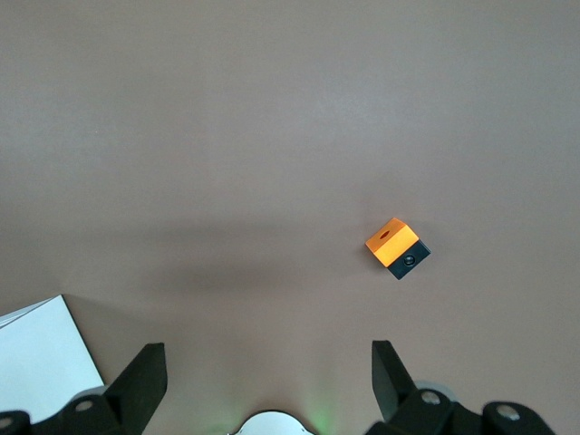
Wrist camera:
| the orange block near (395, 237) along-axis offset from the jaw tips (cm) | 40.9 |
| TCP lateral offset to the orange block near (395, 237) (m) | 0.184 to the right |
